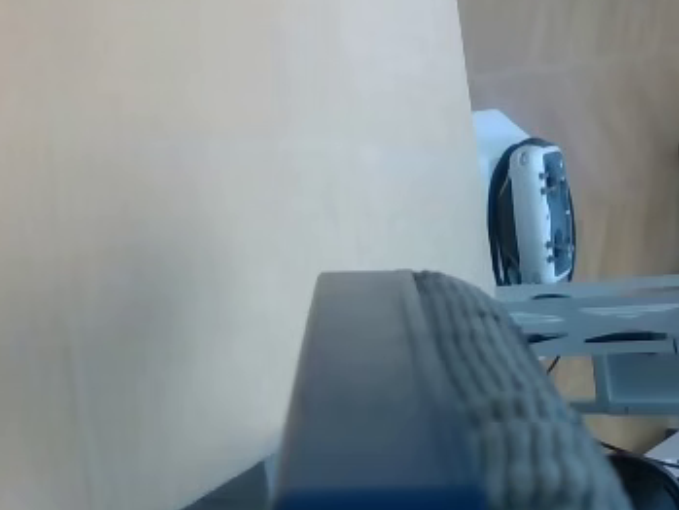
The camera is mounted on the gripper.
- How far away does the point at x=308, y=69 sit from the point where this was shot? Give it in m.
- about 0.700m
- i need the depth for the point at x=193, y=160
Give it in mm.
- about 600mm
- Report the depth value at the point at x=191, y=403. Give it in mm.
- about 583mm
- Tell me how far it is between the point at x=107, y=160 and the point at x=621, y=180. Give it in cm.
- about 338.0cm
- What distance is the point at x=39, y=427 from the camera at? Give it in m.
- about 0.499m
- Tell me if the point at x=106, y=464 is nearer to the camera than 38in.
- yes
